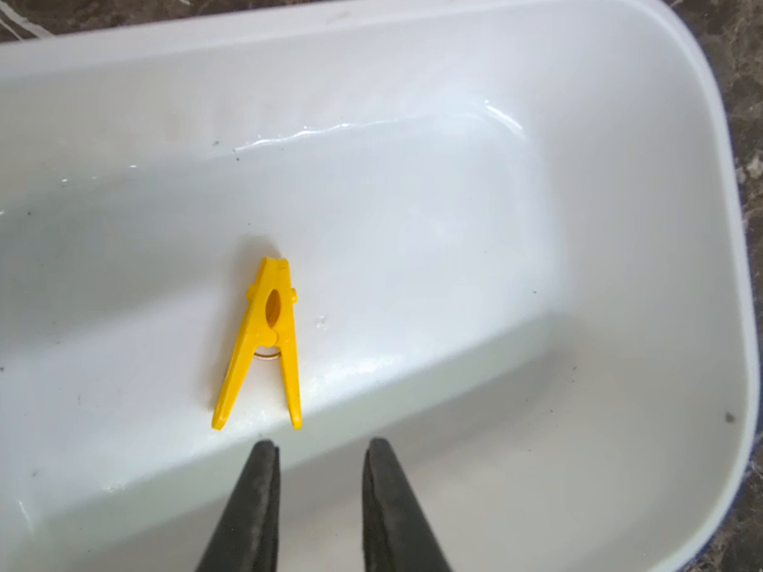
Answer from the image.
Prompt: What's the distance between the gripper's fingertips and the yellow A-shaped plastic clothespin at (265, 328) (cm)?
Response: I'd put it at 5.1 cm.

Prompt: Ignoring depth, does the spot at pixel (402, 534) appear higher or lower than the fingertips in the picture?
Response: The spot at pixel (402, 534) is lower in the picture.

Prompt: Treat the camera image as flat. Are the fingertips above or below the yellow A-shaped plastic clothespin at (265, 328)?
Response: In the camera image, the fingertips are below the yellow A-shaped plastic clothespin at (265, 328).

